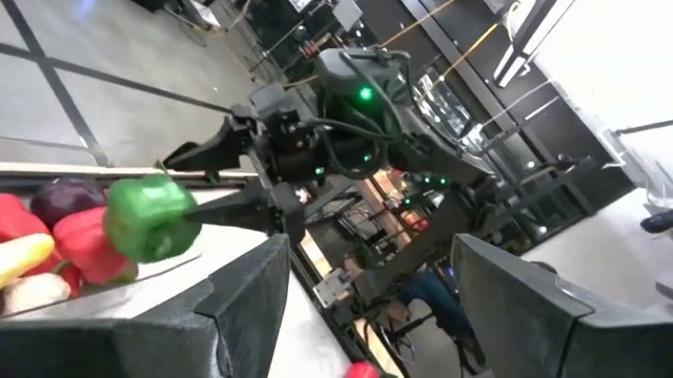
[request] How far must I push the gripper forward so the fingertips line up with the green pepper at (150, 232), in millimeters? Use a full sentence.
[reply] Depth-wise, along the approach, the green pepper at (150, 232) lies in front of the fingers by 164 millimeters.
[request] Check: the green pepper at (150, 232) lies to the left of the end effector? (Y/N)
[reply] Y
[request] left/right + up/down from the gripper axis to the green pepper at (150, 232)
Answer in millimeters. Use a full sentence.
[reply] To line the gripper up with the green pepper at (150, 232) in its own frame, it should move 173 millimeters left and 76 millimeters down.
